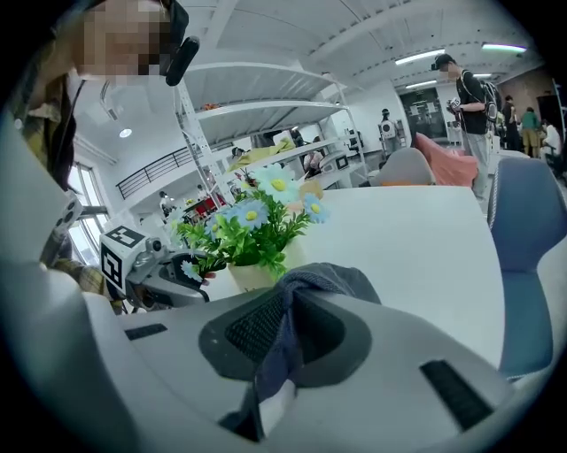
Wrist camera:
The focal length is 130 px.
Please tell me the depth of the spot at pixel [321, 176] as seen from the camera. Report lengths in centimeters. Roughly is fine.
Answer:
That's 169 centimeters.
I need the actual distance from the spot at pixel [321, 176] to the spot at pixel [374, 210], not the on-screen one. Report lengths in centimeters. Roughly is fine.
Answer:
152 centimeters
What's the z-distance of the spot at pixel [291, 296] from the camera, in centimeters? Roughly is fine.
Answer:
Approximately 10 centimeters.
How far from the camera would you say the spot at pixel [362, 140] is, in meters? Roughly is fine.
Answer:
About 4.36 meters from the camera.
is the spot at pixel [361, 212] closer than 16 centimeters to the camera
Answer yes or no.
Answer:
no
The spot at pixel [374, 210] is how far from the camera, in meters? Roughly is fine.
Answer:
It's roughly 0.31 meters from the lens.
